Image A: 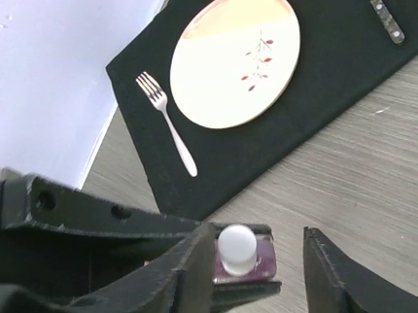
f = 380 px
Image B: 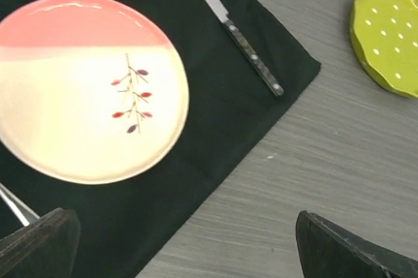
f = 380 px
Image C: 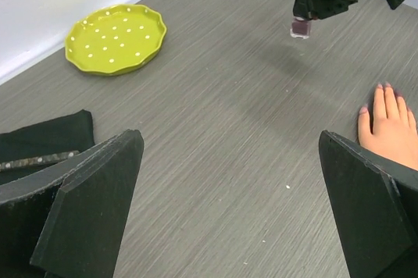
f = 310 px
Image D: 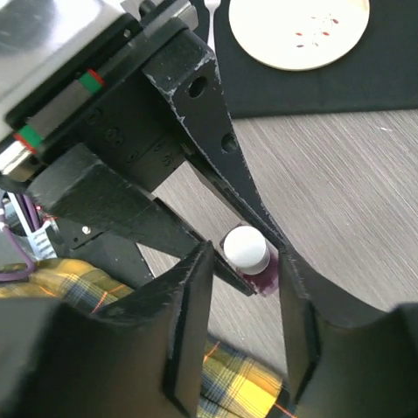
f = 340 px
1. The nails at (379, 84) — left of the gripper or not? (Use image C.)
no
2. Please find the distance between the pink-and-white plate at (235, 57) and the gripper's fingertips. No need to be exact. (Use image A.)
I estimate 17 inches.
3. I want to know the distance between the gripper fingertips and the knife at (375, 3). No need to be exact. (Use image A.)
Around 16 inches, I'd say.
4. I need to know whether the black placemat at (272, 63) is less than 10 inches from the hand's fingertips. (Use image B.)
no
